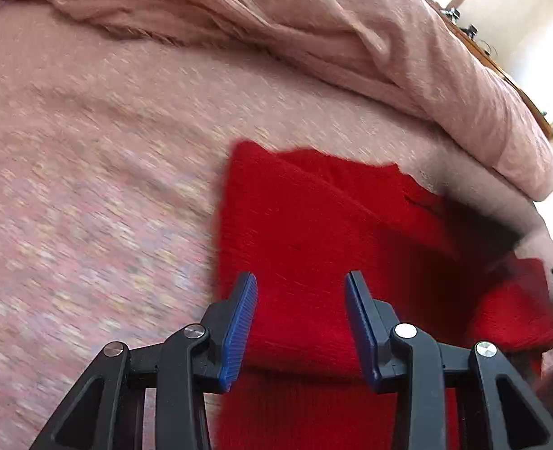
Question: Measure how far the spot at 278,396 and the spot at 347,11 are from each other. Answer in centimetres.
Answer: 36.5

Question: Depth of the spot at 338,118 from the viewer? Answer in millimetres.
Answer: 298

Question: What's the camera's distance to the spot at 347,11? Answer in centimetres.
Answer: 24.3

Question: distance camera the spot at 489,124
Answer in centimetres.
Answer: 37.2

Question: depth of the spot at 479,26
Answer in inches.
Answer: 57.6

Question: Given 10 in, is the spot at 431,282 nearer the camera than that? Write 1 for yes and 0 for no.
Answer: 1

